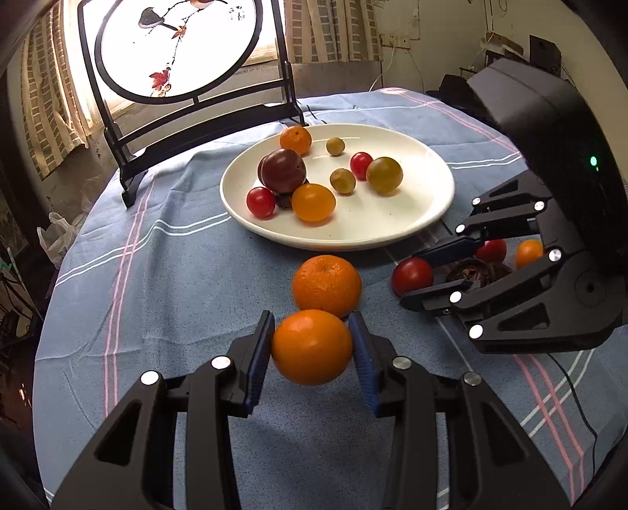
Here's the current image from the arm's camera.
[request] Sliding the camera sideways to get the red tomato located at 413,275 out of the shot quickest, which way should it move, right or left?
[A] left
[B] right
[reply] [A]
[request] To make space for a caption beside the small orange fruit located at 313,346, away from the red tomato located at 413,275, should the image be padded on the right or left edge?
[A] right
[B] left
[reply] [B]
[request] If the true camera distance of the small orange fruit located at 313,346 were mistakenly recorded as the distance of the red tomato located at 413,275, would the recorded value for the red tomato located at 413,275 be too low or too high?
[A] too high
[B] too low
[reply] [B]
